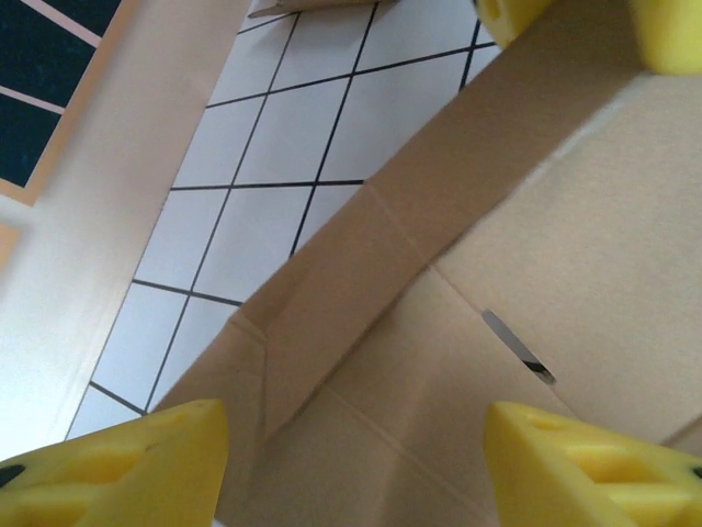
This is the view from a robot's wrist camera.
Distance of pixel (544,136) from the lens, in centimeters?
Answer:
7.3
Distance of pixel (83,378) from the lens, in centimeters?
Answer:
39.2
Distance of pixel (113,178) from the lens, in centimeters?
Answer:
39.8
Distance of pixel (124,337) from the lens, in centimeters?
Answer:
39.1
